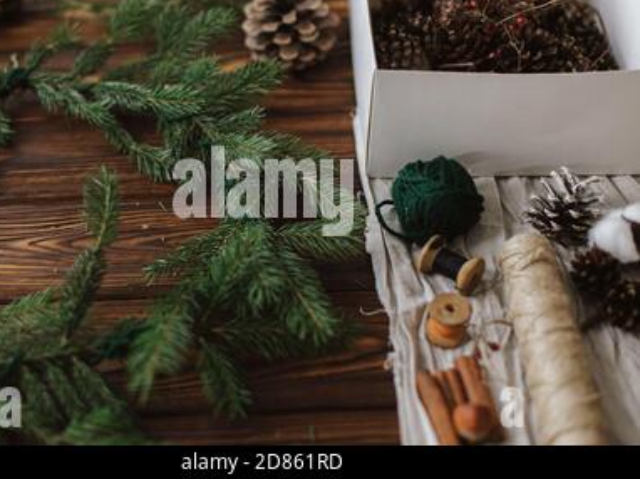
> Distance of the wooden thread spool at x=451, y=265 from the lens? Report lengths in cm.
About 85.8 cm
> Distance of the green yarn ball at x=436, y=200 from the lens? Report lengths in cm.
About 86.0 cm
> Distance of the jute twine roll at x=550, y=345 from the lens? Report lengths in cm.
About 80.0 cm
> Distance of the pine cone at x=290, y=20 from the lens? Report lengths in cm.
About 100.6 cm
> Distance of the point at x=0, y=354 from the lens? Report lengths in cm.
About 79.2 cm
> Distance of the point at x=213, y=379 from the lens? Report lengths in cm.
About 80.8 cm
